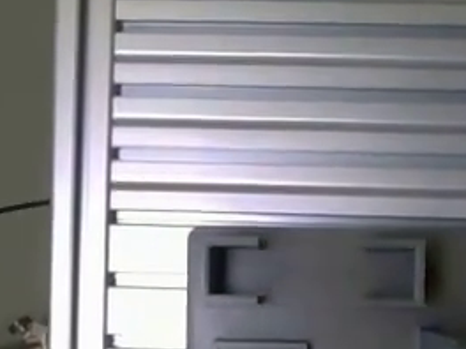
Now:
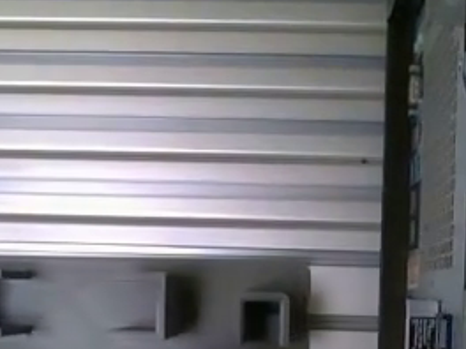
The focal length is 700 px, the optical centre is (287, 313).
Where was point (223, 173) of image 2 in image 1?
[454, 145]
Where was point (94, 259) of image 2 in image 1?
[327, 230]
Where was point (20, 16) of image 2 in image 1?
out of view
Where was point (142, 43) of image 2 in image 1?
[373, 16]
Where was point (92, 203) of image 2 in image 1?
[323, 174]
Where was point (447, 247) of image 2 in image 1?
out of view
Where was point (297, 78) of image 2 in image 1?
out of view
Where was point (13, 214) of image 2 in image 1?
[242, 185]
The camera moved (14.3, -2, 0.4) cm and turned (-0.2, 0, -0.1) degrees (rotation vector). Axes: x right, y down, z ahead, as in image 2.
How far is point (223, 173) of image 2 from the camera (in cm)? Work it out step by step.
Match in image 1: (454, 145)
Lens distortion: small
Without the rotation = (454, 145) rotated by (0.2, 0, 0.1) degrees = (454, 143)
Parallax in x = 454 - 223 = 231 px
Pixels from centre = 454 - 287 = 167 px
Depth = (focal length * move right - pixels from centre * move ahead) / parallax = (700 * 14.3 - 167 * 0.4) / 231 = (10010 - 66.8) / 231 = 9943.2 / 231 = 43.0 cm
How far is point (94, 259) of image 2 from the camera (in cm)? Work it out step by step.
Match in image 1: (327, 230)
Lens distortion: small
Without the rotation = (327, 230) rotated by (0.2, 0, 0.1) degrees = (327, 228)
Parallax in x = 327 - 94 = 233 px
Pixels from centre = 327 - 287 = 40 px
Depth = (focal length * move right - pixels from centre * move ahead) / parallax = (700 * 14.3 - 40 * 0.4) / 233 = (10010 - 16) / 233 = 9994 / 233 = 42.9 cm
